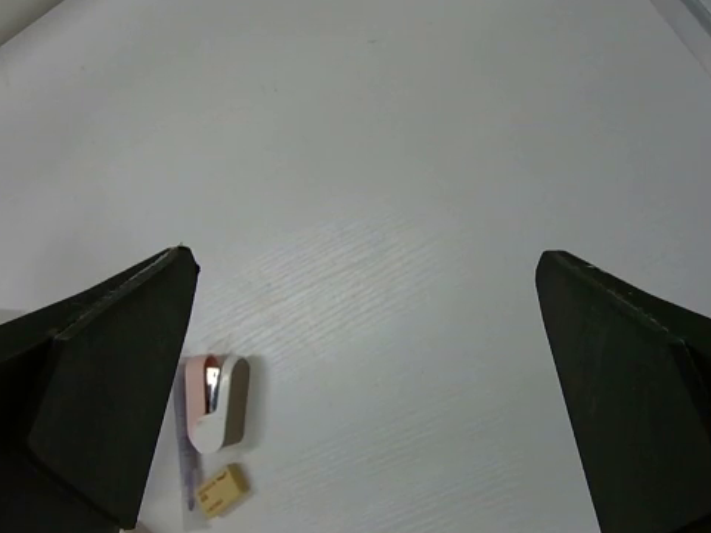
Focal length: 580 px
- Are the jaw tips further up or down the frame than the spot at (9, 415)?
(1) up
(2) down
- 1
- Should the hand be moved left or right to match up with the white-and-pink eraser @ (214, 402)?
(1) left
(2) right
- 1
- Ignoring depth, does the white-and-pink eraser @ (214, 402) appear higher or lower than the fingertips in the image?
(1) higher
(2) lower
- 2
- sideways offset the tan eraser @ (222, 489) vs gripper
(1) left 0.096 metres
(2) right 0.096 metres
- 1
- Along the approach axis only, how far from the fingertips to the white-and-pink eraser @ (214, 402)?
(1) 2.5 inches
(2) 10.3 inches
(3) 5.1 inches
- 1
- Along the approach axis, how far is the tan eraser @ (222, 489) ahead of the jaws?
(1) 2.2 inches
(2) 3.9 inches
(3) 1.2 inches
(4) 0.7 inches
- 4
